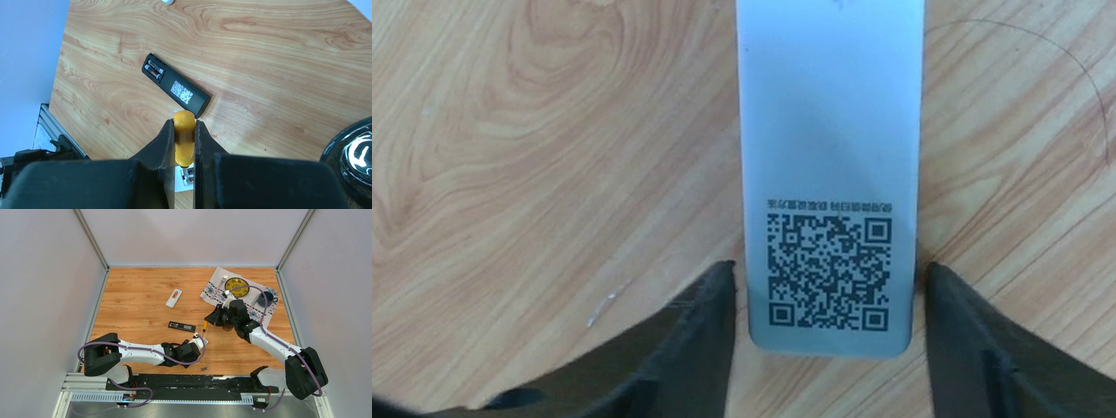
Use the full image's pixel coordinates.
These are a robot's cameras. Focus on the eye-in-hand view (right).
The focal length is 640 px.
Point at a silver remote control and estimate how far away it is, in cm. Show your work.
Location: (832, 108)
Opposite edges: (740, 100), (920, 100)
Span in pixels = 920 - 740 = 180 px
Physical span: about 3.4 cm
Depth = focal length * physical span / span in pixels = 640 * 3.4 / 180 = 12.1 cm
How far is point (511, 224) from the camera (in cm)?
15.9
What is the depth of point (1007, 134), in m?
0.141
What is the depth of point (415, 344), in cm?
17.1
